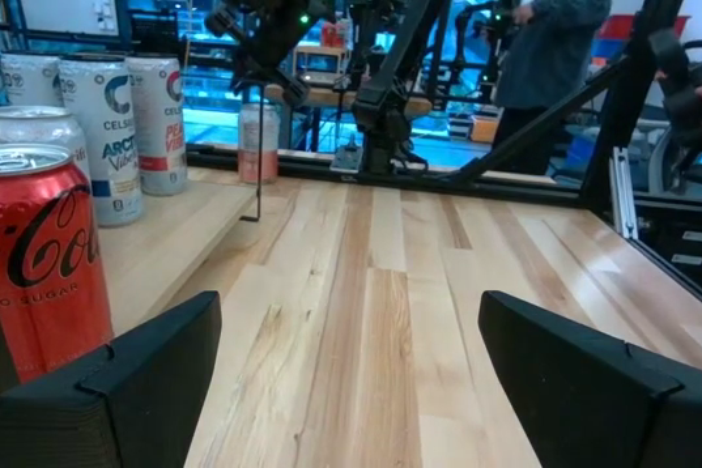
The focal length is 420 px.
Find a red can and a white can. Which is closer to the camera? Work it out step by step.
Red can: at (22, 188), depth ≈ 19.2 cm
White can: at (156, 69), depth ≈ 42.6 cm
Comparison: 19.2 < 42.6
Closer: red can
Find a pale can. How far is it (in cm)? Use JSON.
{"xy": [22, 123], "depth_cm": 28.9}
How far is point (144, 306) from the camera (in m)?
0.310
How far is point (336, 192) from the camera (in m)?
0.708
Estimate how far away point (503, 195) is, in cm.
75.4
